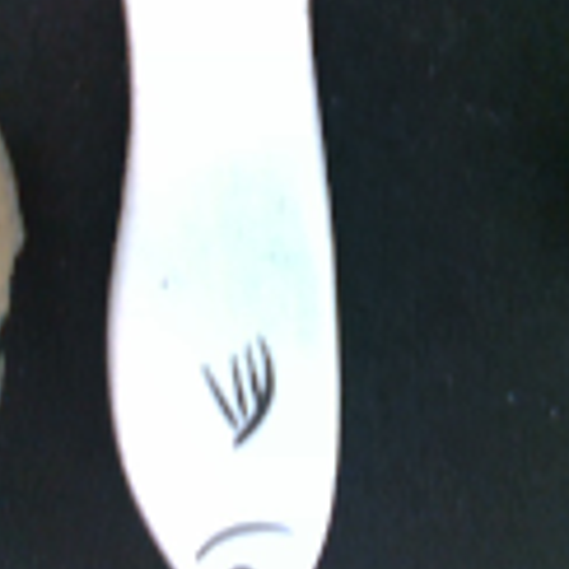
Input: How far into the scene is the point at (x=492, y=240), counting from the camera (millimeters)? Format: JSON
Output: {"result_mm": 100}
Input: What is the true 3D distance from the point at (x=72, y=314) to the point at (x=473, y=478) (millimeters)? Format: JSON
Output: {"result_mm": 86}
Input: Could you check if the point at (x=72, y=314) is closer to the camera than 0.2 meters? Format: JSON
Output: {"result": true}
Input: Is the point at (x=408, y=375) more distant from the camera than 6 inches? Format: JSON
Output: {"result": false}
